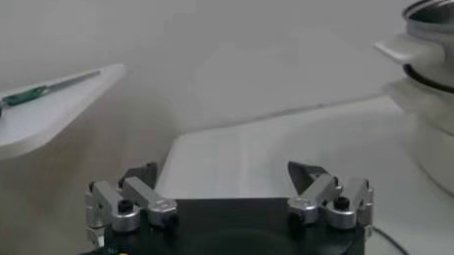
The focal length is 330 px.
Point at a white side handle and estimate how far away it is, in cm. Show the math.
Location: (404, 48)
Edge pixels: (377, 49), (442, 49)
Apparent span = 442 - 377 = 65 px
Real span ≈ 7.0 cm
Depth = focal length × real span / apparent span = 330 × 7.0 / 65 = 35.5 cm
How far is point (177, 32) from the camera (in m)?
0.695
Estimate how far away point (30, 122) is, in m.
0.402
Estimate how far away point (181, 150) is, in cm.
69.7
